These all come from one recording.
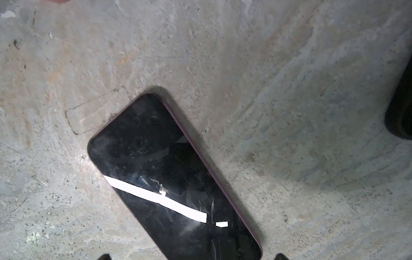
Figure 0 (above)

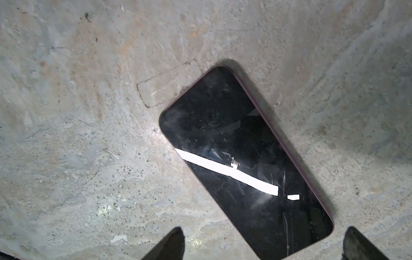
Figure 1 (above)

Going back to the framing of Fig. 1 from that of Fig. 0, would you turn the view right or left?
left
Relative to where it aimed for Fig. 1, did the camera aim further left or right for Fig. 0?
right
